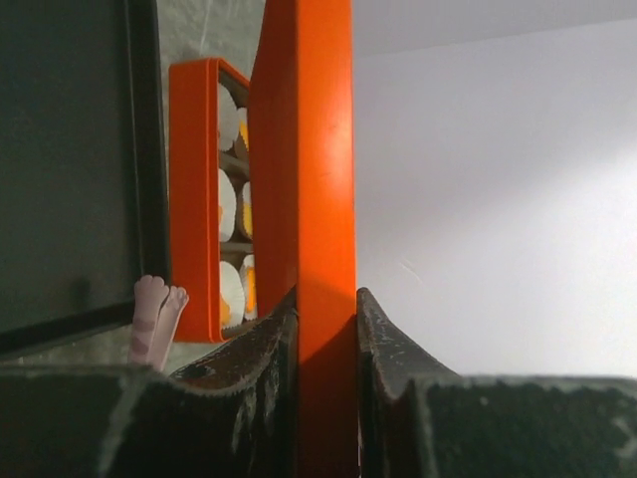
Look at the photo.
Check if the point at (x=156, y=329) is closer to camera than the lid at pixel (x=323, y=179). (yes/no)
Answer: No.
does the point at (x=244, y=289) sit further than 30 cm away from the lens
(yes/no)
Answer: Yes.
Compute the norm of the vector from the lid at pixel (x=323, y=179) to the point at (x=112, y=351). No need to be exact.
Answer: 37 cm.
